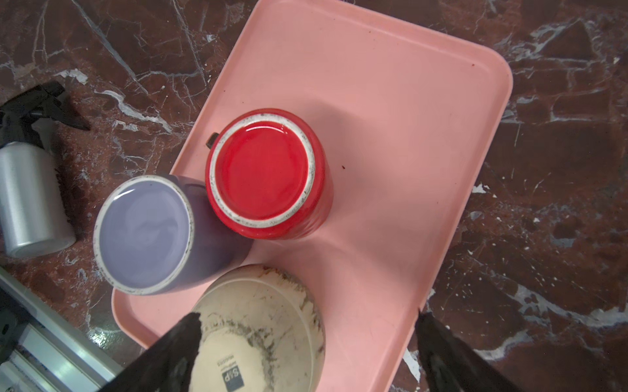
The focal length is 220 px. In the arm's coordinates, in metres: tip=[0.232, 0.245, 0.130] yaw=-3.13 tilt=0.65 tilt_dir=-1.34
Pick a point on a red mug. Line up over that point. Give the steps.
Red mug: at (261, 169)
Going straight down, the gripper lands at: (323, 276)
Gap right in the image: about -0.033 m
Gap up in the image: about 0.075 m
Image right, in the arm's axes = (cos(yaw), sin(yaw)) = (cos(-3.13), sin(-3.13)) = (-1.000, -0.012)
Image up, in the arm's axes = (-sin(yaw), cos(yaw)) = (0.012, -1.000)
Move = gap right * image right + gap up * image up = -0.033 * (-1.000, -0.012) + 0.075 * (0.012, -1.000) = (0.034, -0.075) m
Target = tip + move = (0.232, 0.245) + (0.034, -0.075) = (0.266, 0.170) m
Distance to move = sqrt(0.034^2 + (-0.075)^2) = 0.082 m
Lined up before moving (within 0.02 m)? 0.082 >= 0.02, so no
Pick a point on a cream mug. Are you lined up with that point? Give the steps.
Cream mug: at (258, 339)
Going straight down, the gripper lands at: (323, 276)
Gap right in the image: about -0.030 m
Gap up in the image: about -0.019 m
Image right, in the arm's axes = (cos(yaw), sin(yaw)) = (cos(-3.13), sin(-3.13)) = (-1.000, -0.012)
Image up, in the arm's axes = (-sin(yaw), cos(yaw)) = (0.012, -1.000)
Move = gap right * image right + gap up * image up = -0.030 * (-1.000, -0.012) + (-0.019) * (0.012, -1.000) = (0.030, 0.019) m
Target = tip + move = (0.232, 0.245) + (0.030, 0.019) = (0.262, 0.264) m
Distance to move = sqrt(0.030^2 + 0.019^2) = 0.036 m
Lined up (within 0.02 m)? 0.036 >= 0.02, so no
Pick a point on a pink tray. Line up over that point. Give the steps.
Pink tray: at (391, 102)
Going straight down, the gripper lands at: (323, 276)
Gap right in the image: about 0.071 m
Gap up in the image: about 0.160 m
Image right, in the arm's axes = (cos(yaw), sin(yaw)) = (cos(-3.13), sin(-3.13)) = (-1.000, -0.012)
Image up, in the arm's axes = (-sin(yaw), cos(yaw)) = (0.012, -1.000)
Move = gap right * image right + gap up * image up = 0.071 * (-1.000, -0.012) + 0.160 * (0.012, -1.000) = (-0.069, -0.161) m
Target = tip + move = (0.232, 0.245) + (-0.069, -0.161) = (0.163, 0.084) m
Distance to move = sqrt((-0.069)^2 + (-0.161)^2) = 0.175 m
Lined up before moving (within 0.02 m)? 0.175 >= 0.02, so no
